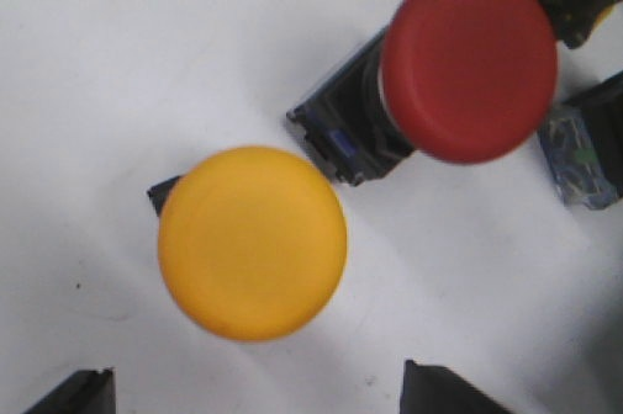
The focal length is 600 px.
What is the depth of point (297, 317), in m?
0.121
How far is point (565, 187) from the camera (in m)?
0.208
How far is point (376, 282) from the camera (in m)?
0.203
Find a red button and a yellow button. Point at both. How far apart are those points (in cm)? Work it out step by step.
Red button: pixel (469, 67), depth ~ 12.3 cm
Yellow button: pixel (252, 237), depth ~ 11.8 cm
Gap across the image ~ 5.6 cm
Depth gap = 12.3 - 11.8 = 0.5 cm
Straight-line distance = sqrt(gap across the image**2 + depth gap**2) = sqrt(5.6**2 + 0.5**2) = 5.6 cm
